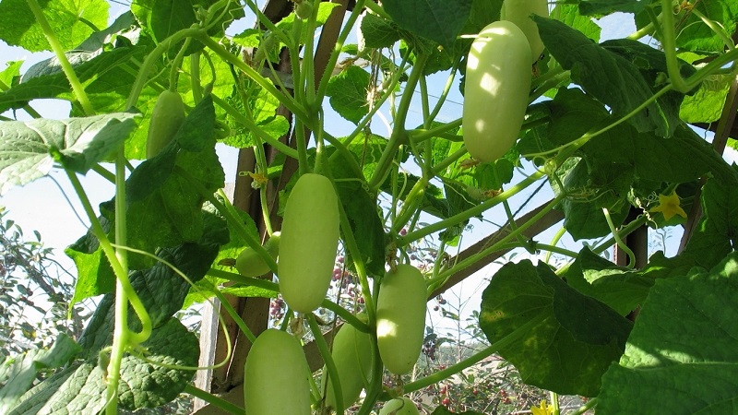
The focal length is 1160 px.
Could you work out the distance between the small immature cucumber at column 496, row 90 and the green leaf at column 132, row 383? Tell me briefly.
=> Somewhere around 34.1 cm.
If I'm looking through this camera, how far away is the small immature cucumber at column 496, row 90? Tell me briefly.
=> About 76.8 cm.
Give me the depth of the green leaf at column 132, row 383. Tell me briefly.
=> 85.3 cm.
